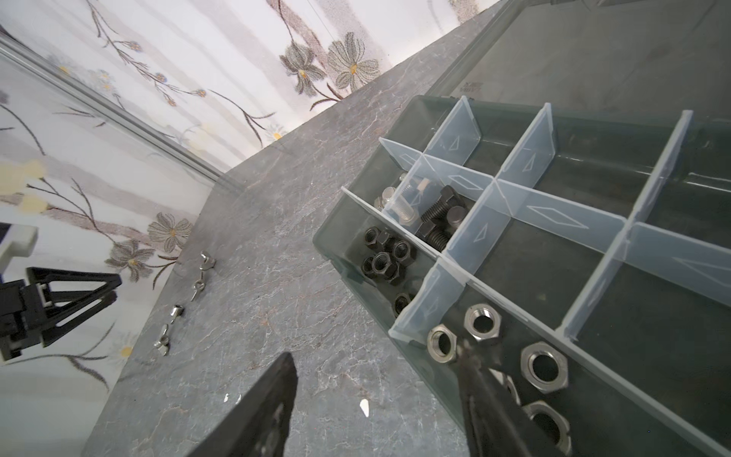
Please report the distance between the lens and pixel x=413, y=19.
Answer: about 43.0 centimetres
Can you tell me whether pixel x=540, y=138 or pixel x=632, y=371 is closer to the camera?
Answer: pixel x=632, y=371
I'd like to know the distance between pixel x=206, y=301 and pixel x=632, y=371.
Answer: about 57.2 centimetres
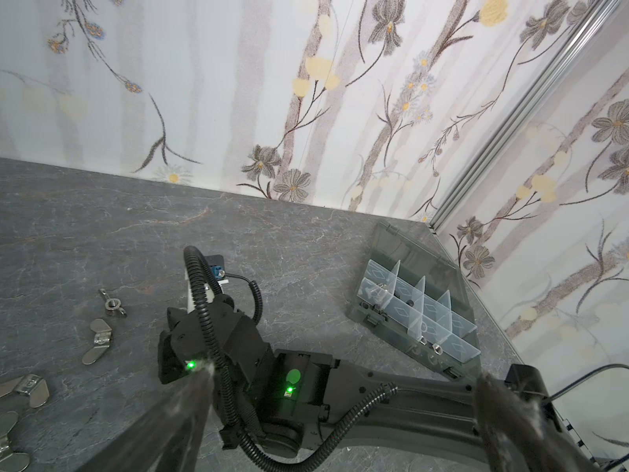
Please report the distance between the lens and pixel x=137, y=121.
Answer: about 56.7 centimetres
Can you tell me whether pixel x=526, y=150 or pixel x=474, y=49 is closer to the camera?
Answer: pixel x=474, y=49
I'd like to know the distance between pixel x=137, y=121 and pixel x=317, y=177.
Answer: about 41.4 centimetres
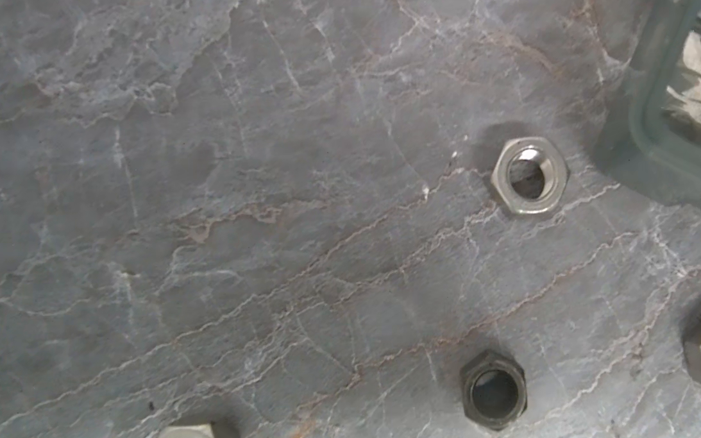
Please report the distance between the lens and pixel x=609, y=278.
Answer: about 13.2 centimetres
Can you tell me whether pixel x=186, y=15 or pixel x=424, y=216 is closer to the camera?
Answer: pixel x=424, y=216
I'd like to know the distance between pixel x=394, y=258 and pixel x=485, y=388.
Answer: about 5.1 centimetres
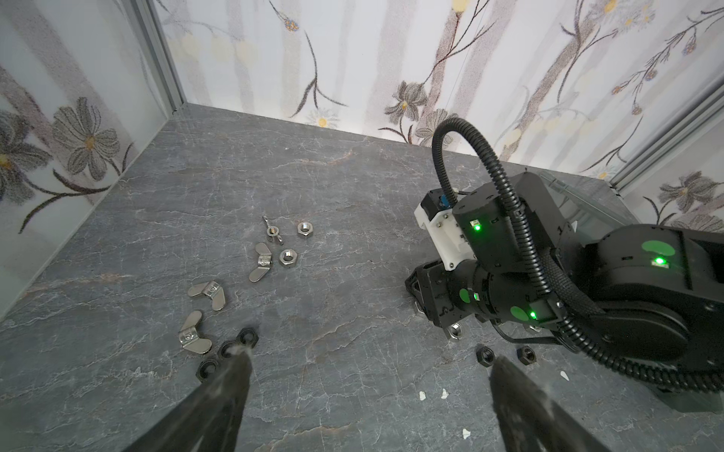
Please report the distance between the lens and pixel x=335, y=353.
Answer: about 31.4 centimetres
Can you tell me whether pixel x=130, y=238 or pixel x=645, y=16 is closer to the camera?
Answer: pixel x=130, y=238
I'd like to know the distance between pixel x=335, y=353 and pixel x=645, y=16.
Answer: about 79.9 centimetres
